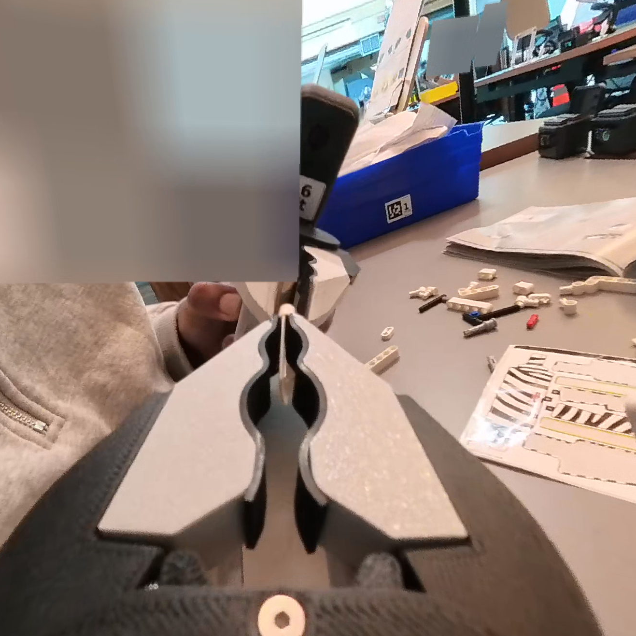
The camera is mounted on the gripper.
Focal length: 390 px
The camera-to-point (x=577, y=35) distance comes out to 7 feet.
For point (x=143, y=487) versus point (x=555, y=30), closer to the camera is point (x=143, y=487).
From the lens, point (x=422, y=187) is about 2 feet away.
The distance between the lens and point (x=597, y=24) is 8 feet.
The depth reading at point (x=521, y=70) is 8 feet.
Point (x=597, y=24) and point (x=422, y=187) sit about 8 feet from each other.
